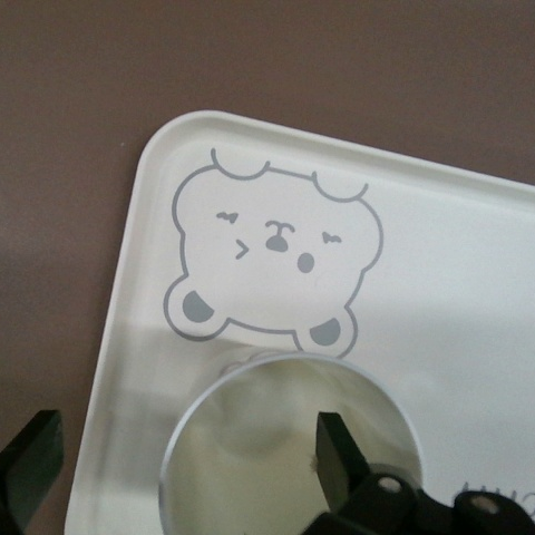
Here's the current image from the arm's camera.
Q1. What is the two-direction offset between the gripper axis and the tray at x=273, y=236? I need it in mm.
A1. Aligning the claw with the tray at x=273, y=236 in the gripper frame takes 37 millimeters to the right and 75 millimeters up.

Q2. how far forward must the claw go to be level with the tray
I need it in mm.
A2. Around 49 millimeters to go.

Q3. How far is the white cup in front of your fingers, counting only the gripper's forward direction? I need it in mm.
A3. 30 millimeters or so.

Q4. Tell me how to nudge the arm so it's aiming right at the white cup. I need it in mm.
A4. Just 21 millimeters to the right and 34 millimeters down.

